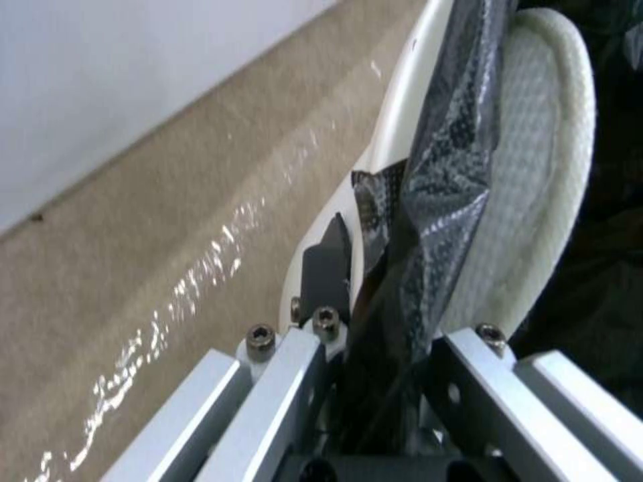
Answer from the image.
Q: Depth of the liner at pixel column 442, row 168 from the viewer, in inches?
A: 3.6 inches
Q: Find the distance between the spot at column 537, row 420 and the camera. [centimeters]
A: 6.5 centimeters
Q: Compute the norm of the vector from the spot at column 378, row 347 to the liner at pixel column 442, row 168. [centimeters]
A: 4.2 centimeters
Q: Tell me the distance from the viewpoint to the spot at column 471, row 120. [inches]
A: 3.5 inches
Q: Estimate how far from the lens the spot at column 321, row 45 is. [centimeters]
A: 82.3 centimeters
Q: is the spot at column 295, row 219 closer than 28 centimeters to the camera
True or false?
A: false
